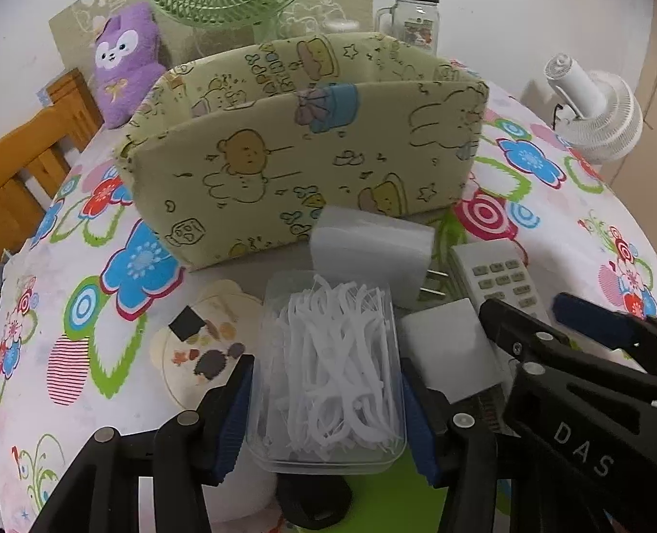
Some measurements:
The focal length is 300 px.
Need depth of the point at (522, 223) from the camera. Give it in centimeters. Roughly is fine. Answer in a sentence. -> The camera is 19 cm from the point at (522, 223).
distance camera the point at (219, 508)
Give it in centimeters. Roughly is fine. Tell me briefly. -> 9 cm.
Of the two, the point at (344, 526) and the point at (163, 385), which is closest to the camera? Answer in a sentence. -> The point at (344, 526) is closest.
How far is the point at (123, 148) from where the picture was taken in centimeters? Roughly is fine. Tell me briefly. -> Around 10 cm.
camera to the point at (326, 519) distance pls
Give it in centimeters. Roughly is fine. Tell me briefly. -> 9 cm, roughly.
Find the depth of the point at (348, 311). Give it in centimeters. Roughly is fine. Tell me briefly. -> Depth: 13 cm.
